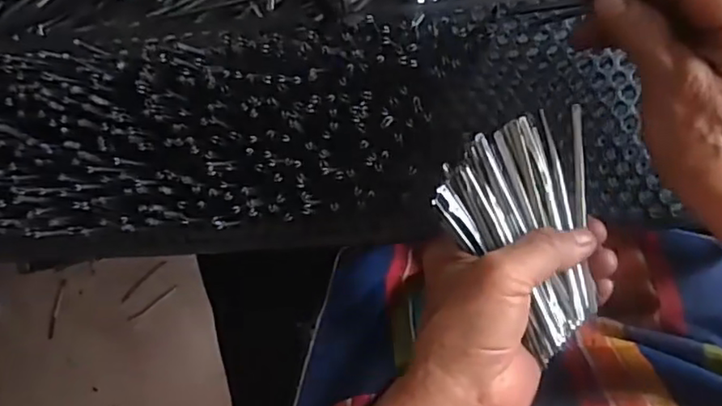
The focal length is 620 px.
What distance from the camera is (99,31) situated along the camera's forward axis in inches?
18.68

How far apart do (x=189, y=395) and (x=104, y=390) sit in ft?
0.493

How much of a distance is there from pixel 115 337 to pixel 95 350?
42 mm

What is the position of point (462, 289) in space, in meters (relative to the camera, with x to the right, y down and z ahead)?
(0.049, 0.041, 0.294)

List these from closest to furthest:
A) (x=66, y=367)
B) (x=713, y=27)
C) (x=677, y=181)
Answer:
(x=713, y=27) < (x=677, y=181) < (x=66, y=367)

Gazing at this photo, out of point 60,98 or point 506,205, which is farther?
point 60,98

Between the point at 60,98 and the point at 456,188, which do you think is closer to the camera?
the point at 456,188

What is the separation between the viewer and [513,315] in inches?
11.26

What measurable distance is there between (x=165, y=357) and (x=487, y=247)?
0.862 m

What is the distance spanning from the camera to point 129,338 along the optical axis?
1.056 m

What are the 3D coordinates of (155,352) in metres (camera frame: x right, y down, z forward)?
(-0.344, 0.251, 1.049)

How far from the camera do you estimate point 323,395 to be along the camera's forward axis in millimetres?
480

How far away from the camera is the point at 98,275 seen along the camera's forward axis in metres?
1.041

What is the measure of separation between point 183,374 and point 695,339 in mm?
829

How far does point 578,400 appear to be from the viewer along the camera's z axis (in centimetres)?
34.2

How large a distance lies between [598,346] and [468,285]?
0.569 feet

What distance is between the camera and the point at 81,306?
3.447ft

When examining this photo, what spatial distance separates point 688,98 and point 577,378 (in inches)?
7.09

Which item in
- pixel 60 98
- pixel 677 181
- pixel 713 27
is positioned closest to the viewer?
pixel 713 27

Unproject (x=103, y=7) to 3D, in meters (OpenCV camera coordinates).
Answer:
(-0.192, -0.146, 0.465)

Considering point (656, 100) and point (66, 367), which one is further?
point (66, 367)

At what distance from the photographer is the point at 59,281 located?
1046mm

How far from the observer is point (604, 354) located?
1.309ft
